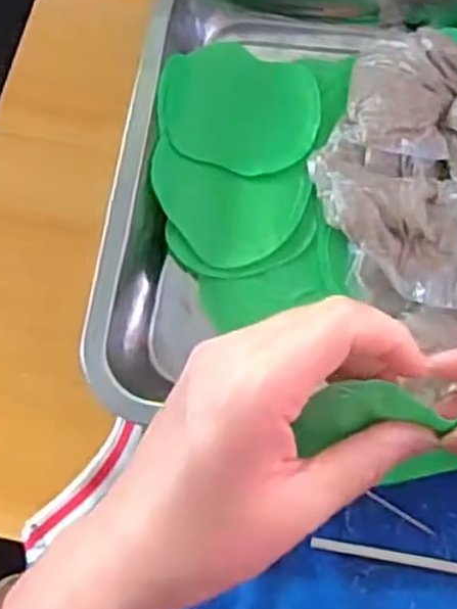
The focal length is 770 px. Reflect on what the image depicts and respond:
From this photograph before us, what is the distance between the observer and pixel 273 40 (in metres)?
0.45

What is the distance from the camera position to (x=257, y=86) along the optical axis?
428 millimetres

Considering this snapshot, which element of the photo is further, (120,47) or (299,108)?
(120,47)

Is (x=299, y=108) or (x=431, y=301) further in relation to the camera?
(x=299, y=108)

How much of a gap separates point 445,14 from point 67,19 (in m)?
0.23

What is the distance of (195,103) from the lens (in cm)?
42.1

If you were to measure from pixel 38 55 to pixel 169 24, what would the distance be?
9.3 cm

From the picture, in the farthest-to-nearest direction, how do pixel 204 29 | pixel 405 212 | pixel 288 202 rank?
1. pixel 204 29
2. pixel 288 202
3. pixel 405 212

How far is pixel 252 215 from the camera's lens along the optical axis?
0.40m

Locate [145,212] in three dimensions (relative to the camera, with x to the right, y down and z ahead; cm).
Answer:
(-4.2, -4.9, 40.1)

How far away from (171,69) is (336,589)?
0.28 metres

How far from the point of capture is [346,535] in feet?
1.24

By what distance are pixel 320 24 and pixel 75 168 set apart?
17.1 cm

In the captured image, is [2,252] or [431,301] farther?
[2,252]

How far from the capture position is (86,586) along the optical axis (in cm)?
25.3

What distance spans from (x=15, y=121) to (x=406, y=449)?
306mm

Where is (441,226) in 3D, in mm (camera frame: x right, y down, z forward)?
(105, -39, 369)

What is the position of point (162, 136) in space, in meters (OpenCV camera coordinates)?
(-0.035, -0.091, 0.410)

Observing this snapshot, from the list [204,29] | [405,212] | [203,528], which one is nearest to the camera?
[203,528]

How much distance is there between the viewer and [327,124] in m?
0.42

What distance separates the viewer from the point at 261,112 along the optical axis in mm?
421

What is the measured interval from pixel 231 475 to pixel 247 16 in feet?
1.04

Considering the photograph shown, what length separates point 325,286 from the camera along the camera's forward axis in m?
0.39
